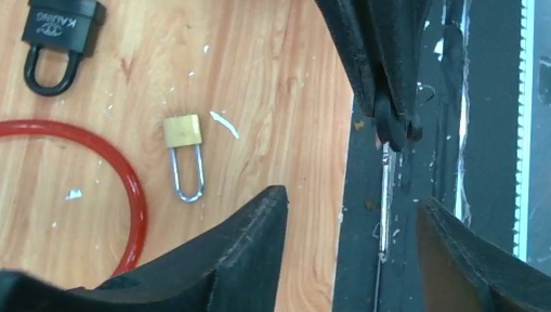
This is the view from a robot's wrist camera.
What distance is point (277, 38) from the camera at?
Approximately 17.0 inches.
Depth estimate for point (220, 52), please.
Approximately 17.1 inches.
Please tell me the depth of point (154, 102) as seen from the camera.
Approximately 16.9 inches.
How far apart are point (220, 52) and point (496, 105) in real space, point to point?
Approximately 10.2 inches.
Camera distance of point (496, 105)?
Approximately 16.0 inches.
Next, the distance between point (186, 107) and point (512, 182).
Approximately 11.8 inches.
What depth would a depth sensor at the camera report for point (512, 182)?
Approximately 15.6 inches.
How far apart are point (112, 211) and point (277, 38) in real space, point to point?
Approximately 8.1 inches.
